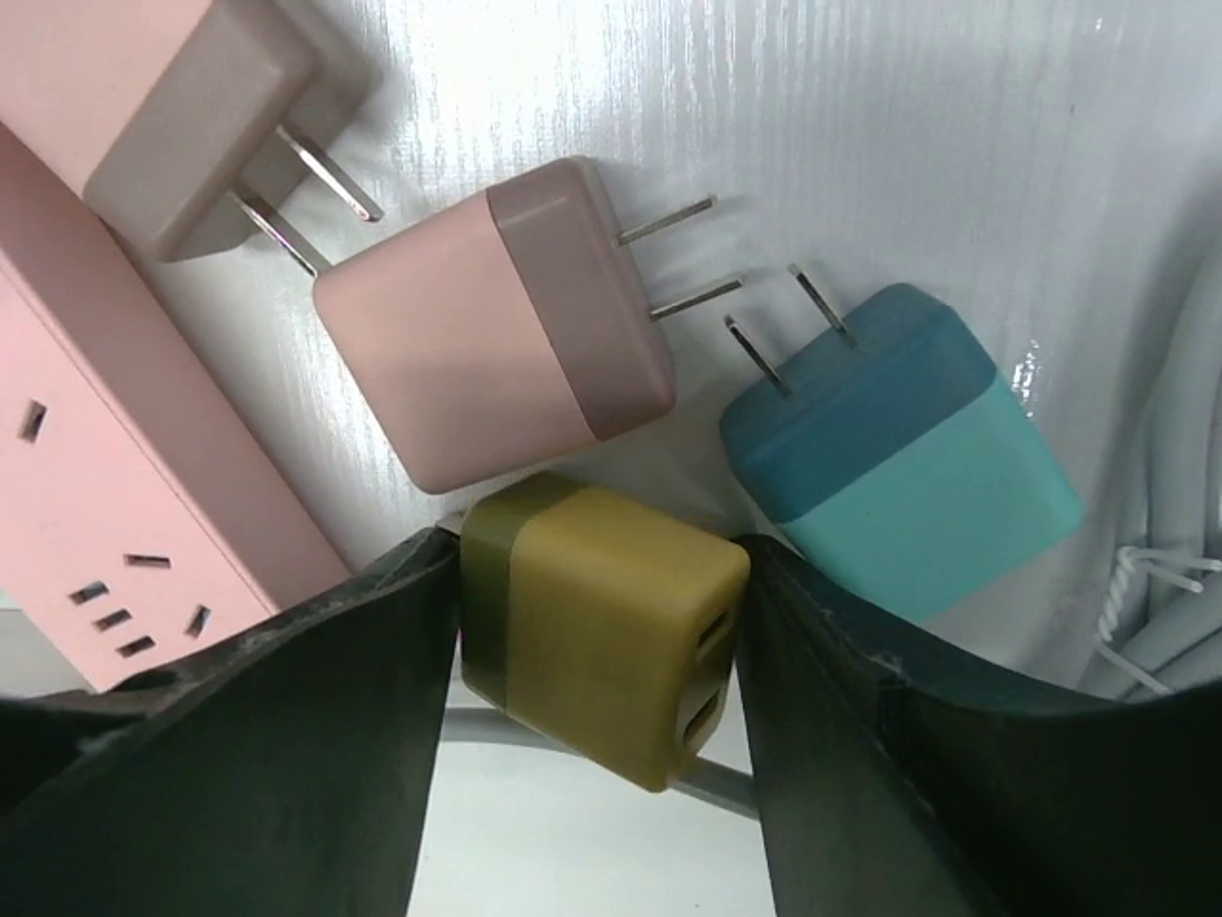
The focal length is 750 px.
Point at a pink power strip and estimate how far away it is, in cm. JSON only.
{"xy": [155, 535], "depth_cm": 12.5}
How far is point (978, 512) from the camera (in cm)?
11.8
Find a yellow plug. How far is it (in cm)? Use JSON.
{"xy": [600, 602], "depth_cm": 11.0}
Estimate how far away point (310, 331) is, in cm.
13.8
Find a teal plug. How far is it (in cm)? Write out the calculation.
Pixel: (888, 449)
Endpoints: (771, 520), (988, 357)
Size in pixels = √((988 − 771)² + (520 − 357)²) = 271 px
Real size ≈ 4.0 cm
Depth = focal length × real size / size in pixels = 750 × 4.0 / 271 = 11.1 cm
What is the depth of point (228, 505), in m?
0.129
